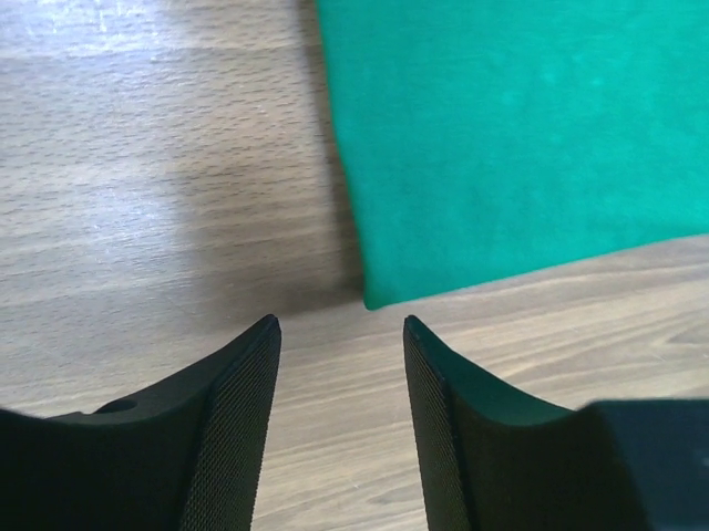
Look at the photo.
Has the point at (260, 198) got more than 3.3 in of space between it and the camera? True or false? True.
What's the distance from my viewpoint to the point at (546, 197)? 5.9 in.
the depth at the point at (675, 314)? 8.4 in.
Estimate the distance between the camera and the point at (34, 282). 5.2 in.
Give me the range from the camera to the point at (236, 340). 4.7 in.
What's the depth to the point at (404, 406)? 7.8 in.
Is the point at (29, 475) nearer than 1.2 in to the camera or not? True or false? False.
